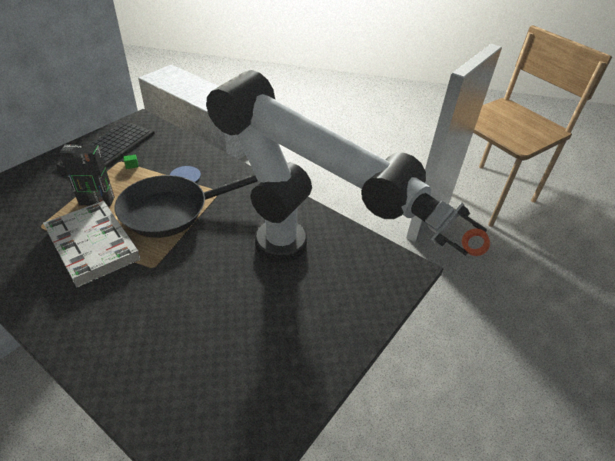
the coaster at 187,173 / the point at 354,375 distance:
0.82 metres
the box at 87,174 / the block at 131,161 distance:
0.21 metres
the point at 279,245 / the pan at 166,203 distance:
0.38 metres
